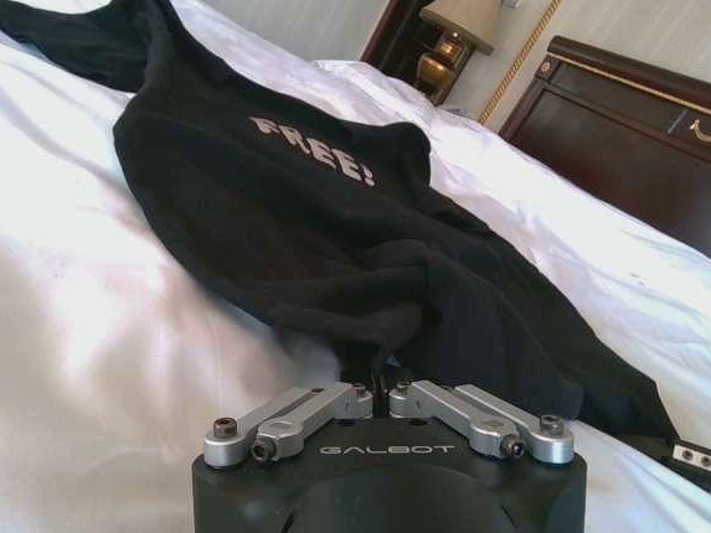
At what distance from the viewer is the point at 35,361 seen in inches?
5.70

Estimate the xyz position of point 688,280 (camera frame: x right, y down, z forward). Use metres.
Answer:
(0.551, 0.024, 0.815)

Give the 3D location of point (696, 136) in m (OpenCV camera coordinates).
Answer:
(1.206, -0.459, 1.738)

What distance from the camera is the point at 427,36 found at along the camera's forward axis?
143.11 inches

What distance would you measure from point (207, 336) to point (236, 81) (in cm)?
46.5

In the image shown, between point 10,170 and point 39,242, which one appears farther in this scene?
point 10,170

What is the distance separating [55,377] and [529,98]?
99.33 inches

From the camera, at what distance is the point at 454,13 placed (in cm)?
243.5

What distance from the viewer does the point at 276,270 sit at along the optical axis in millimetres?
266

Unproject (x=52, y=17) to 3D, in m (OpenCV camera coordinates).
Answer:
(-0.288, -0.237, 0.455)

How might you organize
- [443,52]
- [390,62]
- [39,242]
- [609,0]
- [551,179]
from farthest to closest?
1. [390,62]
2. [443,52]
3. [609,0]
4. [551,179]
5. [39,242]

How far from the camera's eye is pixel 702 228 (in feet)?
5.503

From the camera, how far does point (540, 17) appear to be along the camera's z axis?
2.445 metres

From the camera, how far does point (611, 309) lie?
638 millimetres

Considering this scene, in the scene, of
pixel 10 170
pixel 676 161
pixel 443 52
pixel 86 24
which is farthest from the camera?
pixel 443 52

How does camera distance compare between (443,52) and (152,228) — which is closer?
(152,228)

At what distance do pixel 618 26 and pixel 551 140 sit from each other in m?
0.536

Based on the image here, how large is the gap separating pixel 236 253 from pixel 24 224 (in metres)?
0.096

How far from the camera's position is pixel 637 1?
2.060 metres

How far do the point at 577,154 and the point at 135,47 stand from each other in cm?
201.3

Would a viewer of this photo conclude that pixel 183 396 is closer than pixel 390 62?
Yes

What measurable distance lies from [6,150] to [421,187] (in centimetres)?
49.8

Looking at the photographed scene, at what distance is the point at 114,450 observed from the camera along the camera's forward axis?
5.28 inches
